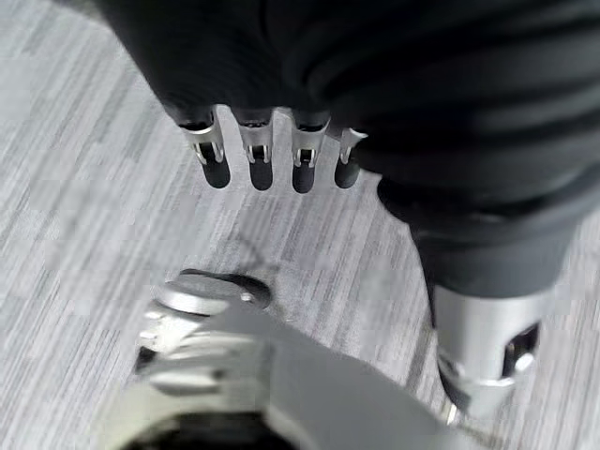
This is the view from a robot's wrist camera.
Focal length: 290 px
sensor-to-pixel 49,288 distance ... 21in
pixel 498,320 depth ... 3in
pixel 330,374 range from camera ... 5in
